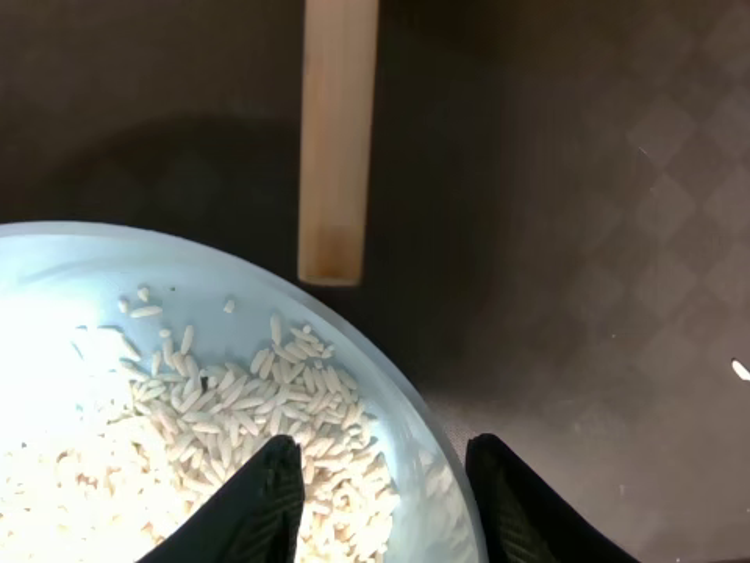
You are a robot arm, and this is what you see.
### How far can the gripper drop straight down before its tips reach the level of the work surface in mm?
I'd estimate 26 mm.

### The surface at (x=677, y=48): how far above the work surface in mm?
Its height is 0 mm.

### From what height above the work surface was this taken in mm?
It's 114 mm up.

